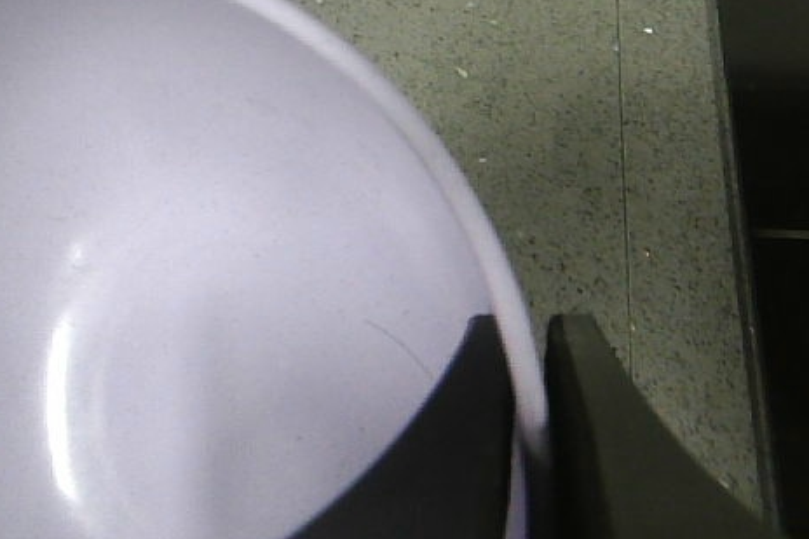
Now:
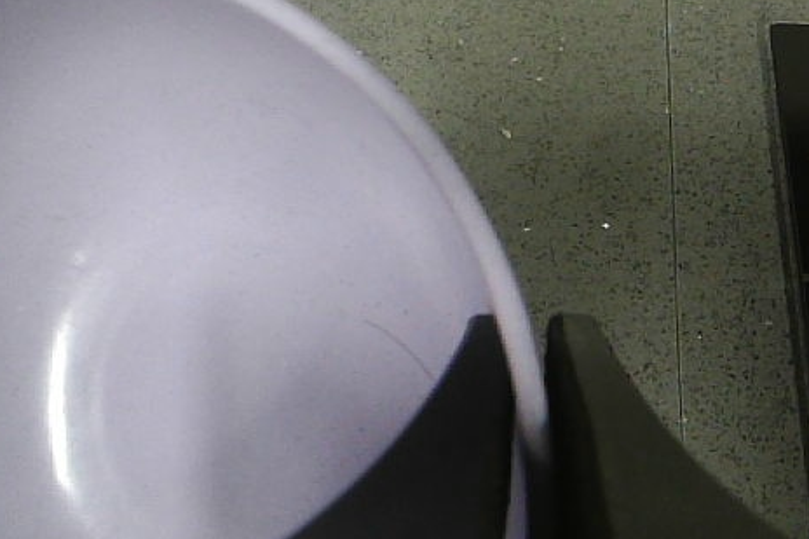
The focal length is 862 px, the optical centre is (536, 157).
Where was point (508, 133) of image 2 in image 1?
[464, 72]
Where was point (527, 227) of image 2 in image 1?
[483, 158]
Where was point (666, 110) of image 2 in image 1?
[615, 48]
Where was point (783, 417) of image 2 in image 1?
[725, 322]
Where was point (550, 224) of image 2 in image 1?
[504, 154]
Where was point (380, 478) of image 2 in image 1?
on the gripper
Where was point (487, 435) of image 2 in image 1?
on the gripper
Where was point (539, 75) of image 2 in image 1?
[494, 19]
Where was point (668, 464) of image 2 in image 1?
on the gripper
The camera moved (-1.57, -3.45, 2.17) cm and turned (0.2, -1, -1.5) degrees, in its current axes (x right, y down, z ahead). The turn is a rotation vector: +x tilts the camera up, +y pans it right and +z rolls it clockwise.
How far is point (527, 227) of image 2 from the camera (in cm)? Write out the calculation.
Match in image 1: (483, 158)
Lens distortion: small
Corrected for the turn = (483, 158) rotated by (-0.2, 1, 1.5) degrees = (498, 160)
Shift in y = 160 - 227 = -67 px
Pixels from centre = 160 - 157 = 3 px
Depth = (focal length * move down - pixels from centre * move ahead) / shift = (862 * (-3.45) - 3 * 2.17) / (-67) = (-2973.9 - 6.51) / (-67) = -2980.41 / (-67) = 44.5 cm
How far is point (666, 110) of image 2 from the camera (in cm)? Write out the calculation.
Match in image 1: (615, 48)
Lens distortion: small
Corrected for the turn = (615, 48) rotated by (-0.2, 1, 1.5) degrees = (633, 53)
Shift in y = 53 - 110 = -57 px
Pixels from centre = 53 - 157 = -104 px
Depth = (focal length * move down - pixels from centre * move ahead) / shift = (862 * (-3.45) - (-104) * 2.17) / (-57) = (-2973.9 - (-225.68)) / (-57) = -2748.22 / (-57) = 48.2 cm
